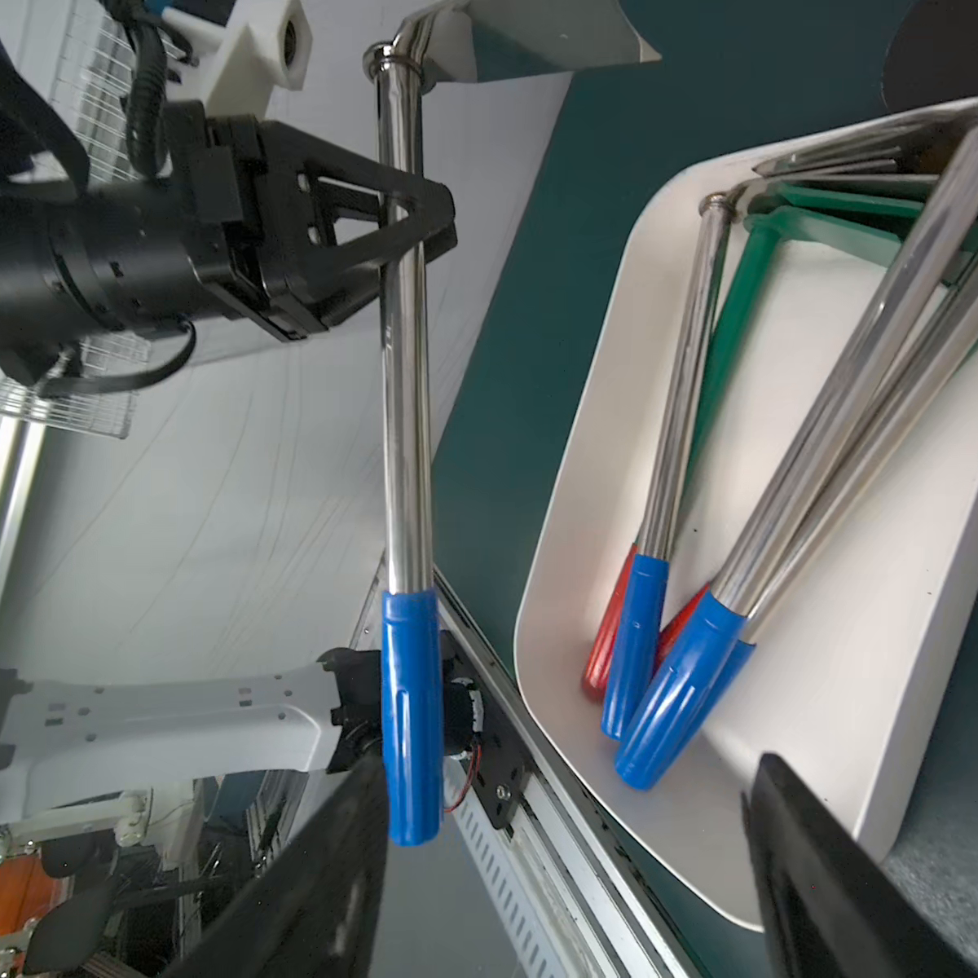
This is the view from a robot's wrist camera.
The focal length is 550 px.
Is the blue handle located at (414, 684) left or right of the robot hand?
My answer: left.

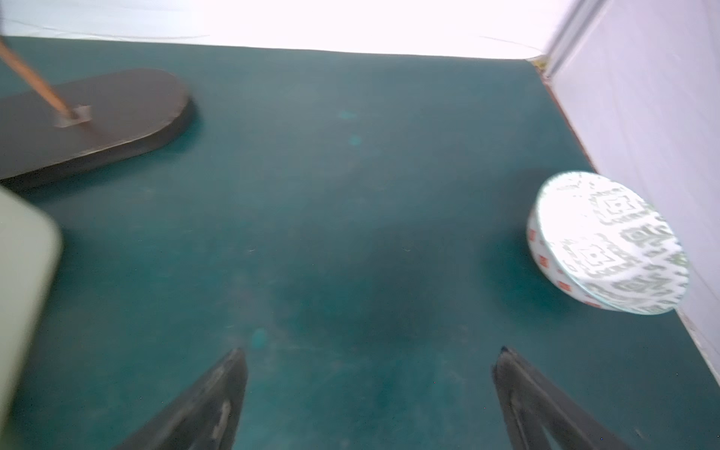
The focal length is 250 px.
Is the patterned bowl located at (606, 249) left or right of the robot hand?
My answer: right.

